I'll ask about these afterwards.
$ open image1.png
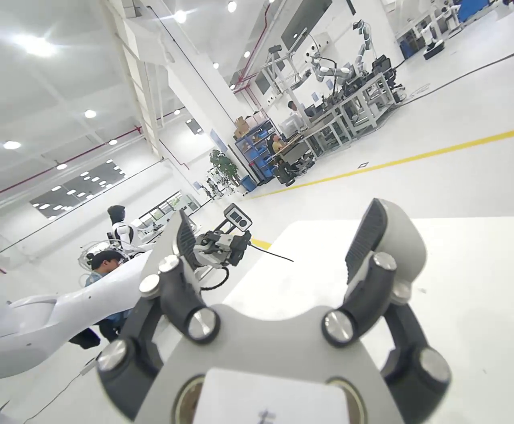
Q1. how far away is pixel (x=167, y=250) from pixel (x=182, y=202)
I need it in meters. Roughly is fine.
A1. 6.9 m

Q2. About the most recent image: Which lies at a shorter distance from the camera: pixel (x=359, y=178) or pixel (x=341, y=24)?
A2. pixel (x=359, y=178)

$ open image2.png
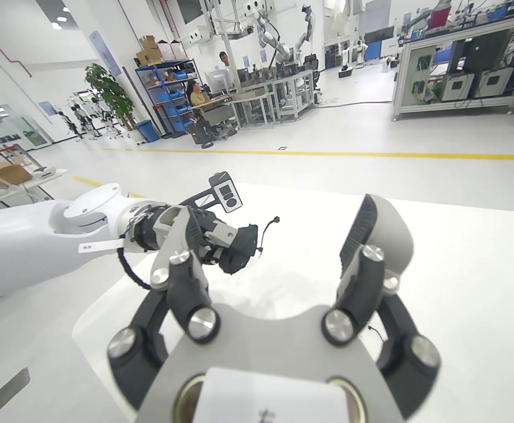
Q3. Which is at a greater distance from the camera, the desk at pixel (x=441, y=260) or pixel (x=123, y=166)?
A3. pixel (x=123, y=166)

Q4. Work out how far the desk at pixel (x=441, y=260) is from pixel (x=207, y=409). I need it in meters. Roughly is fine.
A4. 0.5 m

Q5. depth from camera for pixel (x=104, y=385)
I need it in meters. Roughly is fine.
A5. 0.3 m

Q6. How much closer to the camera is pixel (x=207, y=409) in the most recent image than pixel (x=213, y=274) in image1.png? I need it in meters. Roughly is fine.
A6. 2.5 m

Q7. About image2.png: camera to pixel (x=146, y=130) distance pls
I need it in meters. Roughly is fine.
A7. 4.7 m

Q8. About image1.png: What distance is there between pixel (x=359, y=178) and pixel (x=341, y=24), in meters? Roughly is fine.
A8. 5.2 m

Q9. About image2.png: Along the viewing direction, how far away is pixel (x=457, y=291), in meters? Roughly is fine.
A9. 0.3 m

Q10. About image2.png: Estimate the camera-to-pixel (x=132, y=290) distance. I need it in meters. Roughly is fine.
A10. 0.4 m

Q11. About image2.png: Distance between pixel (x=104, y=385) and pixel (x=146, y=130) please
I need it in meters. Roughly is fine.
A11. 5.8 m

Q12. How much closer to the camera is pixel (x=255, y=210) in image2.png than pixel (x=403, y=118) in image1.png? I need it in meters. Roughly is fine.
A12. 2.5 m

